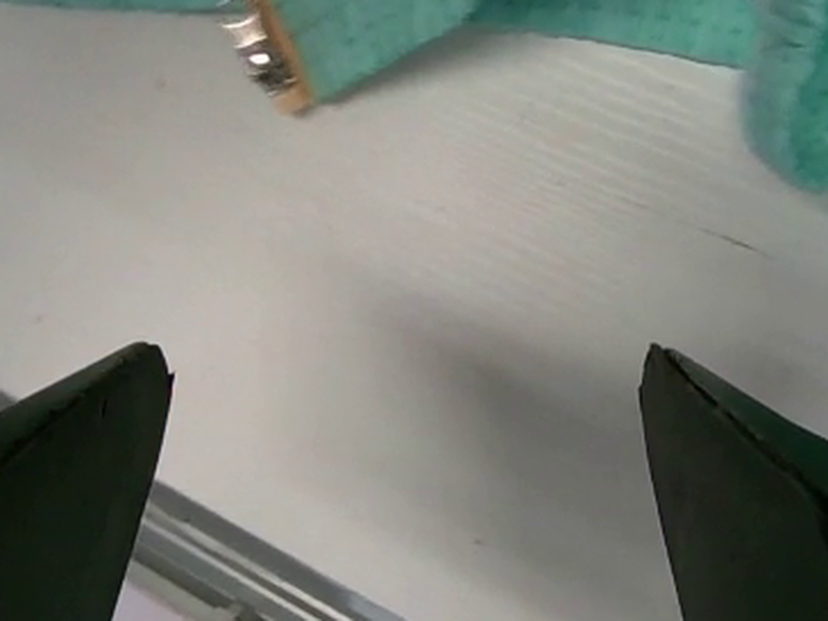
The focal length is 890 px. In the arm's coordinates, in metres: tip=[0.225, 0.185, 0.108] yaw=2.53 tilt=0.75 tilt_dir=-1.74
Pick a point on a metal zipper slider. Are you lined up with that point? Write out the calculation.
Metal zipper slider: pixel (266, 66)
Spot straight below the gripper: (549, 256)
Offset right in the picture: about -0.078 m
Offset up in the picture: about 0.048 m
Picture right, in the arm's axes = (cos(yaw), sin(yaw)) = (cos(2.53), sin(2.53)) = (-0.819, 0.574)
Picture up, in the arm's axes = (-sin(yaw), cos(yaw)) = (-0.574, -0.819)
Move = offset right * picture right + offset up * picture up = -0.078 * (-0.819, 0.574) + 0.048 * (-0.574, -0.819) = (0.036, -0.084) m
Goal = tip + move = (0.225, 0.185) + (0.036, -0.084) = (0.261, 0.101) m
Distance to move = sqrt(0.036^2 + (-0.084)^2) = 0.091 m
Lined up (within 0.02 m)? 0.091 >= 0.02, so no
